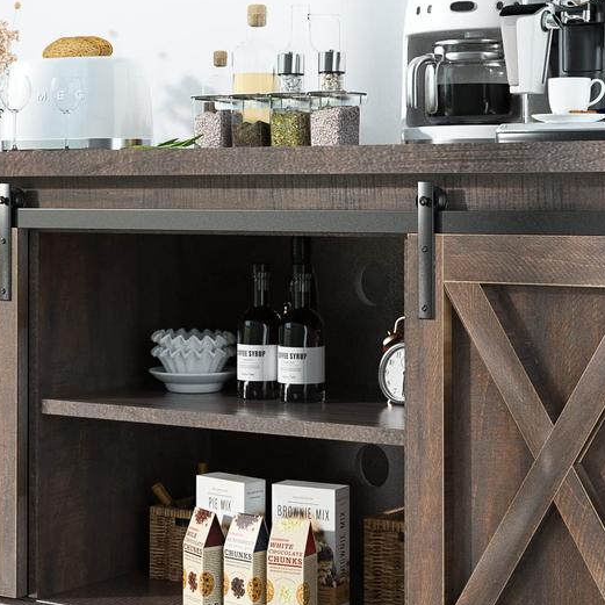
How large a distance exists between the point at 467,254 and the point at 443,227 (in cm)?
6

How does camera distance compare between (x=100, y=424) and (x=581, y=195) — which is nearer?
(x=581, y=195)

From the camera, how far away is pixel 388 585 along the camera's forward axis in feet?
9.20

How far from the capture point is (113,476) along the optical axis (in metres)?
3.02

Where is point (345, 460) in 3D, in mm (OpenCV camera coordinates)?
(90, 331, 3115)

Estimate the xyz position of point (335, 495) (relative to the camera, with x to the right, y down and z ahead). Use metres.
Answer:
(0.06, 0.36, 2.78)

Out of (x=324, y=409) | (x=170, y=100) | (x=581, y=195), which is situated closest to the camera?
(x=581, y=195)

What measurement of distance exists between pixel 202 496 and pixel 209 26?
1.11 meters

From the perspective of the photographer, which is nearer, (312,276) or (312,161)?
(312,161)

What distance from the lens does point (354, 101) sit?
3006 millimetres

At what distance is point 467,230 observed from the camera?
2325mm

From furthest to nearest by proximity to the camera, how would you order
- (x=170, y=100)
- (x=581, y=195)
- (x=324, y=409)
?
(x=170, y=100) > (x=324, y=409) > (x=581, y=195)

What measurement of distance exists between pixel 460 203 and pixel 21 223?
0.90 m

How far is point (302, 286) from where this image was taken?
9.48ft

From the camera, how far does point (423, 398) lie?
7.80 ft

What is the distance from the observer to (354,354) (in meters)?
3.12

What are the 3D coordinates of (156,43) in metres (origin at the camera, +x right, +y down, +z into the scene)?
(-0.34, -0.61, 3.44)

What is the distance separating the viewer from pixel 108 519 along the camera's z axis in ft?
9.84

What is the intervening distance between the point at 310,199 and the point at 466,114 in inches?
12.2

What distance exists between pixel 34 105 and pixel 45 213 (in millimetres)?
354

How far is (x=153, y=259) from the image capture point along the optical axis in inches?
122

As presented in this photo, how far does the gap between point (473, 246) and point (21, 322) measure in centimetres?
94
